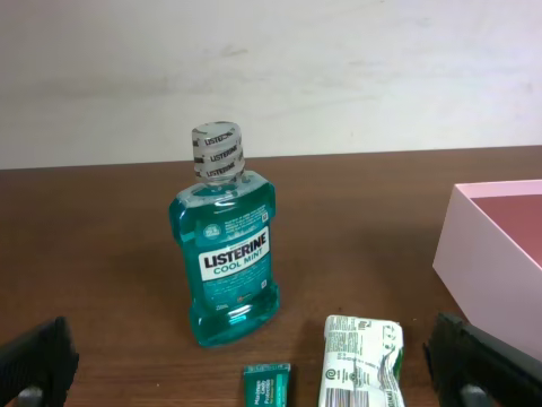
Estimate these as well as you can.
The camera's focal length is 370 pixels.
camera proximity the mouthwash bottle seen at (225, 249) vs the surface at (182, 107): the mouthwash bottle seen at (225, 249)
camera range to the surface at (297, 162): 605 millimetres
the surface at (463, 129) z distance from camera: 614 millimetres
the surface at (121, 114)–the mouthwash bottle seen at (225, 249) distance: 427 millimetres
